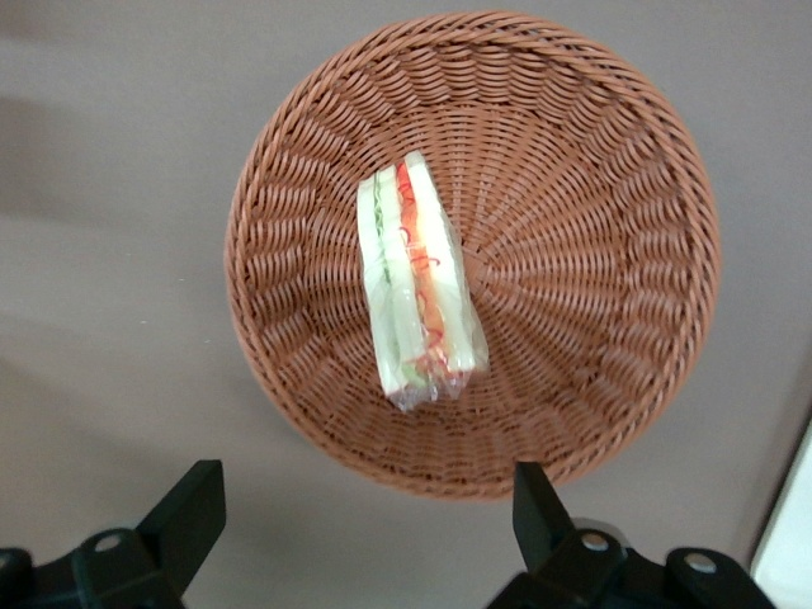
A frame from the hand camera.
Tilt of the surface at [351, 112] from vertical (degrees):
32
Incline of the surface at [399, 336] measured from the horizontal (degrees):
39
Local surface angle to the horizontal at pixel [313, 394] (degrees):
60
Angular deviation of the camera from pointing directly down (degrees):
12
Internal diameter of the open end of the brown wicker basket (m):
0.27
